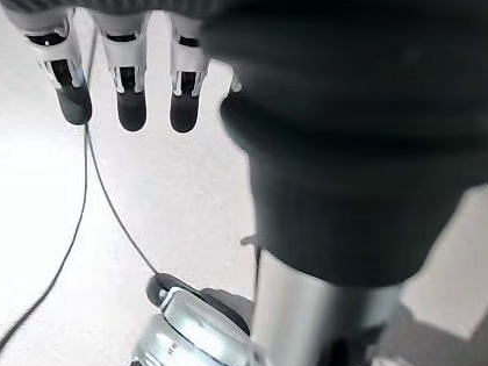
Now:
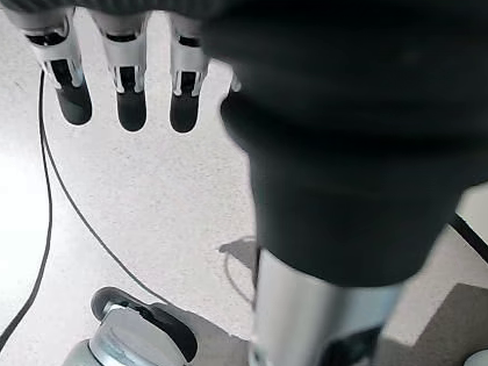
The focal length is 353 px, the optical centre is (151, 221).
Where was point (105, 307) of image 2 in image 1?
[160, 292]
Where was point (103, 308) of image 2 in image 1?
[159, 293]
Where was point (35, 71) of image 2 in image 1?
hidden
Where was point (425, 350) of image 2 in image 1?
out of view
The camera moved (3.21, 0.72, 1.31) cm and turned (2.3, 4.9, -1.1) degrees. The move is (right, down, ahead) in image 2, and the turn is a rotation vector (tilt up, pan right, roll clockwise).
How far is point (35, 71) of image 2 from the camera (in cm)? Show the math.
Same point in image 1: hidden, so can't triangulate
Depth: about 65.5 cm
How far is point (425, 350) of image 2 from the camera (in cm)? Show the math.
Same point in image 1: out of view, so can't triangulate
Depth: about 65.5 cm
